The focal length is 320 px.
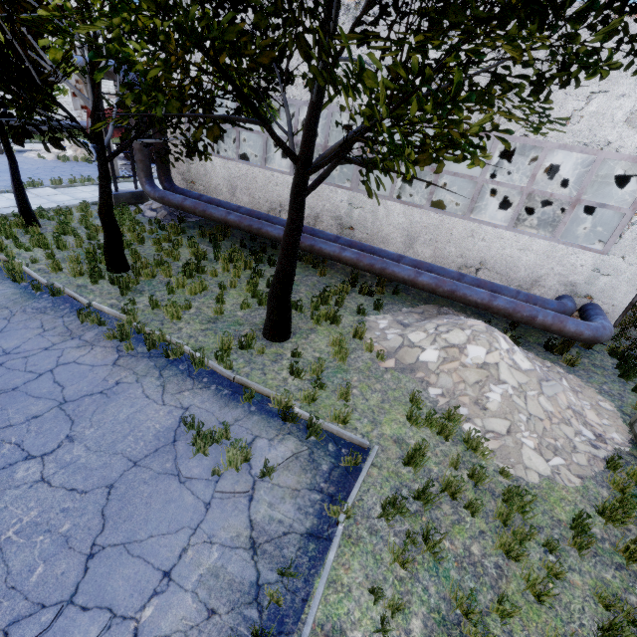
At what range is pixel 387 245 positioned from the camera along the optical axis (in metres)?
12.0

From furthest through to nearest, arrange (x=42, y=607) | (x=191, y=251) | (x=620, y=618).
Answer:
(x=191, y=251) → (x=620, y=618) → (x=42, y=607)

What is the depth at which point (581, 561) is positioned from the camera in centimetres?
464

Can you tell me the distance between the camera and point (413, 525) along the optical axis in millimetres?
4719

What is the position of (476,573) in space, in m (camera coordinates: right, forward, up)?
(2.13, 4.30, -3.45)

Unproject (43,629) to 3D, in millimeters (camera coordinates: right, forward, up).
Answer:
(-2817, 3260, -3183)

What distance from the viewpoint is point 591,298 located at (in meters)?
9.83

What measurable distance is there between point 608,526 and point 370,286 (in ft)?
24.9

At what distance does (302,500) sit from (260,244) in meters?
9.65

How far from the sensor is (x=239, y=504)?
459 cm

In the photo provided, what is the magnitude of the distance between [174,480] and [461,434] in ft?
17.1

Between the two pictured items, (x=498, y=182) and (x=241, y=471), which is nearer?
(x=241, y=471)

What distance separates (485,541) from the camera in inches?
184

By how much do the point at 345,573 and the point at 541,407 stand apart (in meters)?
5.56

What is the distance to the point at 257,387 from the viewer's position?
20.9ft

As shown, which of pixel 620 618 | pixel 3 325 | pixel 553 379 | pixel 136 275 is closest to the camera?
pixel 620 618

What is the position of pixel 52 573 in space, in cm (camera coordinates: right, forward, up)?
(-306, 366, -293)

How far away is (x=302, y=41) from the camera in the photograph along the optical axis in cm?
390

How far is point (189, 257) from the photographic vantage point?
36.8 feet

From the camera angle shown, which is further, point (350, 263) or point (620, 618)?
point (350, 263)

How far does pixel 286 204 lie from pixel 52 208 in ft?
31.0

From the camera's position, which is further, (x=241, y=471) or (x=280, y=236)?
(x=280, y=236)

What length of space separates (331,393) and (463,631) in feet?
12.8
